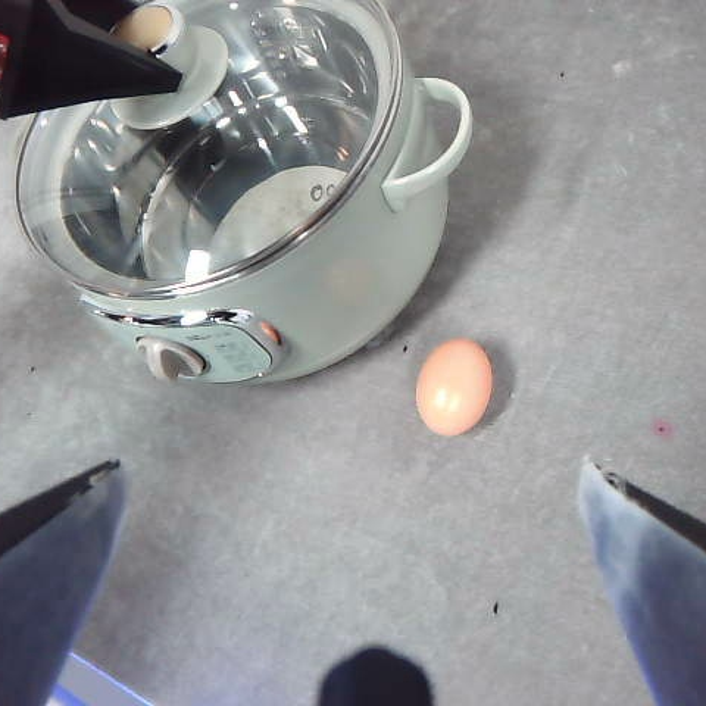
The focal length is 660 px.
<question>Suppose the egg at (455,378) and the lid trade spots. Would the egg at (455,378) then be the one farther left in the image?</question>
<answer>yes</answer>
<question>After turning the image a quarter turn counterclockwise, would the lid sit above or below the egg at (455,378)?</question>
<answer>below</answer>
<question>If pixel rows were numbered from the bottom of the photo upward, which of the egg at (455,378) or the lid would sit on a higher-numbered row?</question>
<answer>the lid</answer>
